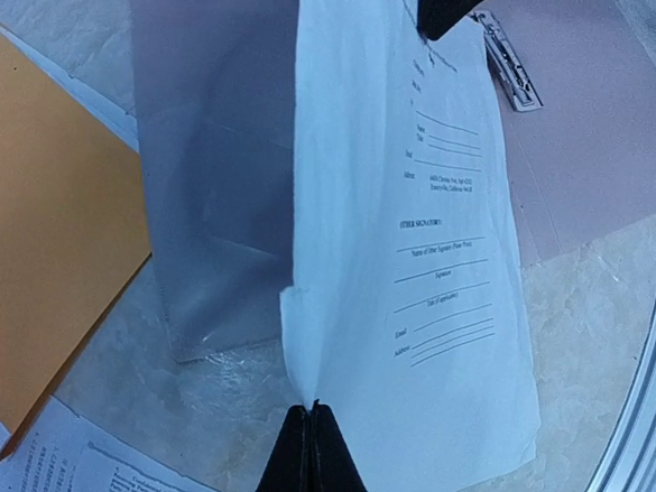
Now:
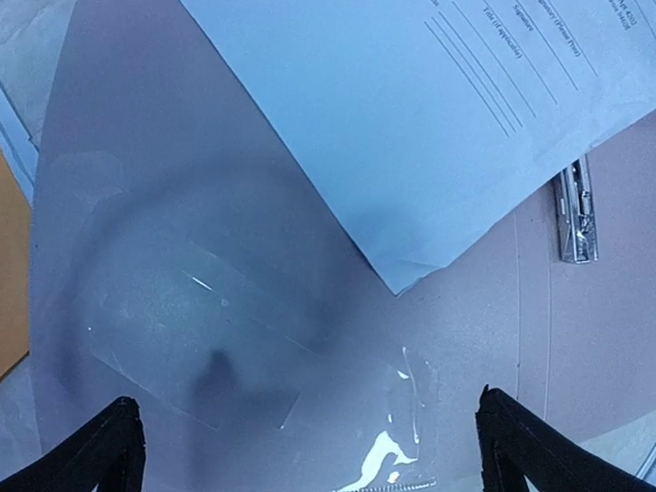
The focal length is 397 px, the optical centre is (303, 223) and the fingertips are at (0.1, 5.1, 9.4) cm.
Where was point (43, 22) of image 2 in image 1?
[112, 45]
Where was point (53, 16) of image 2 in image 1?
[119, 39]
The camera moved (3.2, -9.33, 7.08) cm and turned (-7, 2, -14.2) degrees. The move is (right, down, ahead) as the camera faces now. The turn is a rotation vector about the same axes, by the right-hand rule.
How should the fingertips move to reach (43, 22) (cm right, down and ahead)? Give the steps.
Match in image 1: (112, 45)
Lens distortion: too large to triangulate
Depth: about 17.3 cm
Right of the camera: about -15.0 cm
Down from the camera: about -11.6 cm
Offset = (right, down, depth) - fingertips = (-15.0, -11.6, 17.3) - (0.1, 5.1, 9.4) = (-15.1, -16.7, 7.9) cm
Between the fingers? no
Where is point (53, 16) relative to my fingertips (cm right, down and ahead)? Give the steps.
Match in image 1: (119, 39)
Lens distortion: too large to triangulate
Depth: about 17.4 cm
Right of the camera: about -14.4 cm
Down from the camera: about -11.9 cm
Offset = (right, down, depth) - fingertips = (-14.4, -11.9, 17.4) - (0.1, 5.1, 9.4) = (-14.5, -17.0, 8.0) cm
Between the fingers? no
